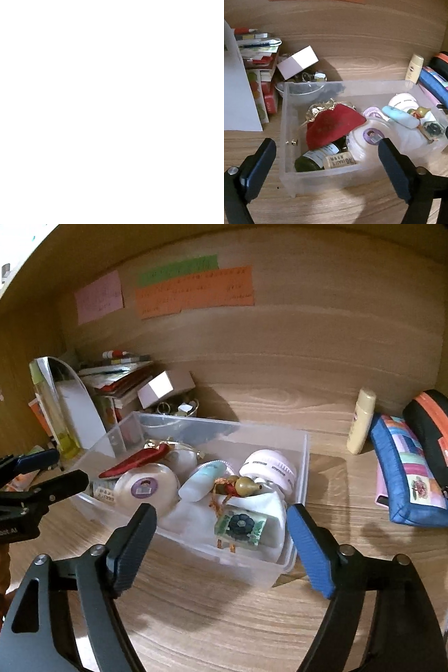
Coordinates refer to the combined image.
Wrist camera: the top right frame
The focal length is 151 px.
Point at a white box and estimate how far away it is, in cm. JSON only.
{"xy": [298, 62], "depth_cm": 25.7}
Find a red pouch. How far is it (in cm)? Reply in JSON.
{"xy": [332, 125], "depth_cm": 19.3}
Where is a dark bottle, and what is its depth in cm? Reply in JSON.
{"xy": [312, 159], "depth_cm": 16.0}
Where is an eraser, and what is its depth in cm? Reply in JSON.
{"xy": [339, 159], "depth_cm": 16.1}
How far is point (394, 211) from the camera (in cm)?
14.8
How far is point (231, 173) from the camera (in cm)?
6.4
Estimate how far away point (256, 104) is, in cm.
22.2
